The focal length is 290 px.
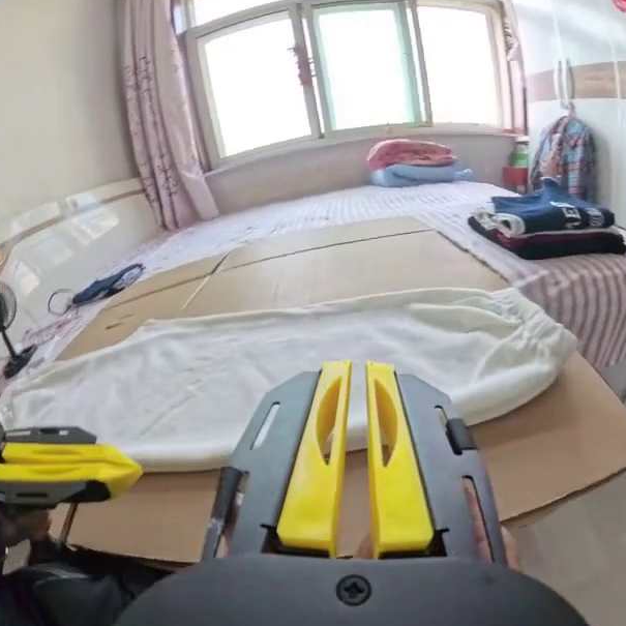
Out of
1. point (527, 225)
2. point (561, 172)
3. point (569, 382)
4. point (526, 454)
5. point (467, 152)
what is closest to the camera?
point (526, 454)

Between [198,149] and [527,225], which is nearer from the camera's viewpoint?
[527,225]

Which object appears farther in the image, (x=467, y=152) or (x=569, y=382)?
(x=467, y=152)

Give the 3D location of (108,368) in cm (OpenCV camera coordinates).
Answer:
(-52.7, 11.6, 64.5)

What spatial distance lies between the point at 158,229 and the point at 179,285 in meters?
2.63

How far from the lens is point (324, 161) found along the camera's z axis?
3.12 m

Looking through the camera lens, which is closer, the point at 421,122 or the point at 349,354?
the point at 349,354

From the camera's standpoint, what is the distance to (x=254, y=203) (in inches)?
130.87

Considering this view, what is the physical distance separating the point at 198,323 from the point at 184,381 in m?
0.21

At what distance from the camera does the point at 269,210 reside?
8.961 feet

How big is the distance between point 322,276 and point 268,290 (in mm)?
154

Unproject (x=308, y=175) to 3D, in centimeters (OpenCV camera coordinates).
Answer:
(-8.3, -156.1, 319.2)

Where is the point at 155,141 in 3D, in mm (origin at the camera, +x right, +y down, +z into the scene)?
(-1852, -2030, 2910)

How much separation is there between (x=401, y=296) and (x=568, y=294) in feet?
1.58

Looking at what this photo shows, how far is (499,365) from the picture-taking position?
35.7cm

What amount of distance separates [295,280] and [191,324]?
0.31m

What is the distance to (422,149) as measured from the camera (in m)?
2.48

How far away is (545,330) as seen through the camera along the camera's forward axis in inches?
13.19

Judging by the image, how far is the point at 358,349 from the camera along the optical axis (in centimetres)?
47.6

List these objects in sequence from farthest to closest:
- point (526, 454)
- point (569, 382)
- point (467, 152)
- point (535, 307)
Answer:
1. point (467, 152)
2. point (535, 307)
3. point (569, 382)
4. point (526, 454)

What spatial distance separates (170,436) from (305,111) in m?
3.85

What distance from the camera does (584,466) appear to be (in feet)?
0.68

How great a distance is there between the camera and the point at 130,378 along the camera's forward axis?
57.3cm
